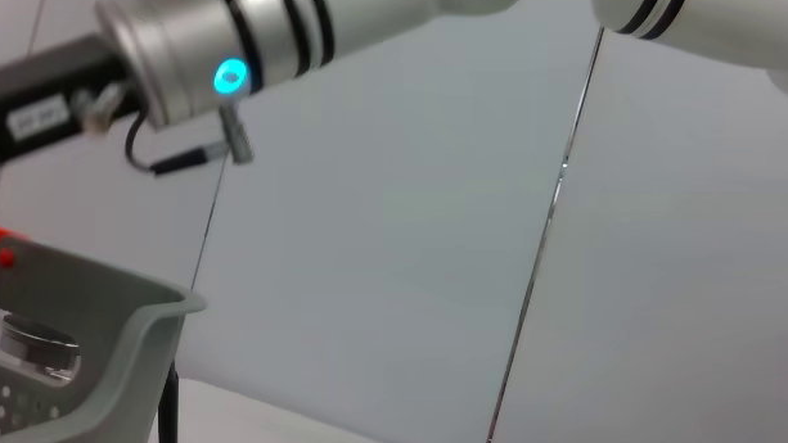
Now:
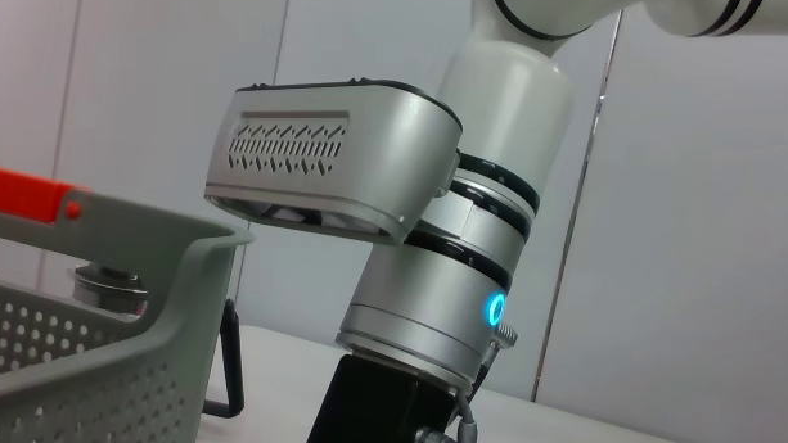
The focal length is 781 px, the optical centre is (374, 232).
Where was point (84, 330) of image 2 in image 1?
[6, 391]
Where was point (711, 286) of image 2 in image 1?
[664, 365]
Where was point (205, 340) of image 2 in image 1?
[141, 419]
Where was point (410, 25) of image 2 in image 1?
[377, 81]
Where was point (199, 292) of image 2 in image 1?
[140, 365]
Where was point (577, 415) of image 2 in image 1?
out of view
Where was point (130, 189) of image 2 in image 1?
[73, 228]
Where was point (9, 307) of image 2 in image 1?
out of view
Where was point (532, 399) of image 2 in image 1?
out of view
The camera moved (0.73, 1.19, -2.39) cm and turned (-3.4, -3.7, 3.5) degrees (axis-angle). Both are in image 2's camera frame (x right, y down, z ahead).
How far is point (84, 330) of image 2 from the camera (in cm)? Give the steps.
Same point in image 1: (6, 391)
Lens distortion: small
Corrected for the turn = (6, 391) rotated by (3.4, 3.7, -3.5) degrees = (78, 359)
Shift in y = 359 - 330 = 29 px
Pixels from centre = 359 - 232 = 127 px
Depth = (focal length * move down - pixels from centre * move ahead) / shift = (781 * 1.19 - 127 * (-2.39)) / 29 = (929.39 - (-303.53)) / 29 = 1232.92 / 29 = 42.5 cm
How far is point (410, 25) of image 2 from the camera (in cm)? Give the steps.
Same point in image 1: (377, 81)
Lens distortion: small
Corrected for the turn = (377, 81) rotated by (3.4, 3.7, -3.5) degrees = (417, 31)
Shift in x = 417 - 410 = 7 px, too small to triangulate
Depth ≈ 89.8 cm
